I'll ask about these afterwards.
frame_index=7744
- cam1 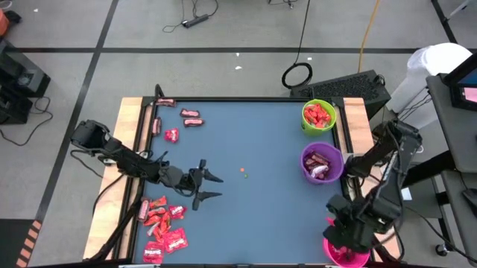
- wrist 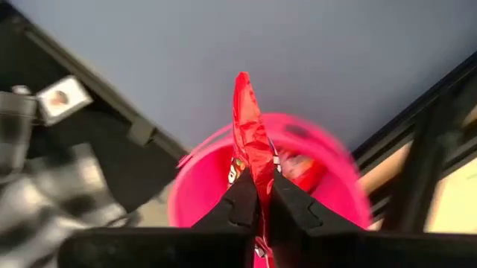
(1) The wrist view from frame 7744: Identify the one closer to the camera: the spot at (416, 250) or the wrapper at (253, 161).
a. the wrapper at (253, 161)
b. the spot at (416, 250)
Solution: b
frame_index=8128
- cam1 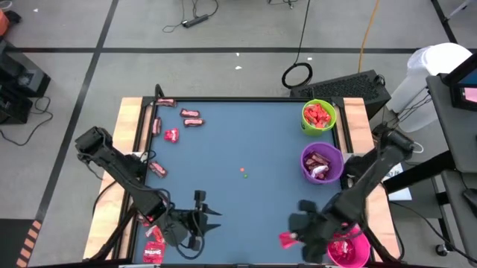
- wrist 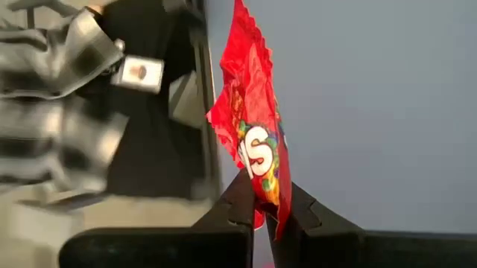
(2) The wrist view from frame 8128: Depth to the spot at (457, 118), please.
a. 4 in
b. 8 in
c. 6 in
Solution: b
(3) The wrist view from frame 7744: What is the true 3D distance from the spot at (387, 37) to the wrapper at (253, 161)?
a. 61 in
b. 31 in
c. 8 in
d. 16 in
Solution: c
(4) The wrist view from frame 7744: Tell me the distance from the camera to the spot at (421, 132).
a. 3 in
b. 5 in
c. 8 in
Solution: c
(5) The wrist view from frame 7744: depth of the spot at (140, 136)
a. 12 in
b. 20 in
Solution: a
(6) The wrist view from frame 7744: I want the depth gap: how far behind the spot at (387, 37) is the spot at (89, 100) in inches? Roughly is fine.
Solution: 3 in
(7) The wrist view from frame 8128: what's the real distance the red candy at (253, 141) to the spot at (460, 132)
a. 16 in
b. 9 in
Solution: b
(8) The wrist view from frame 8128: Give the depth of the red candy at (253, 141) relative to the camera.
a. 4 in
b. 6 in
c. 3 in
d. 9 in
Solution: c
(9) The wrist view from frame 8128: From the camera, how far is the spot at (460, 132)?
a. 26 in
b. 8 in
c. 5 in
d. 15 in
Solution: b
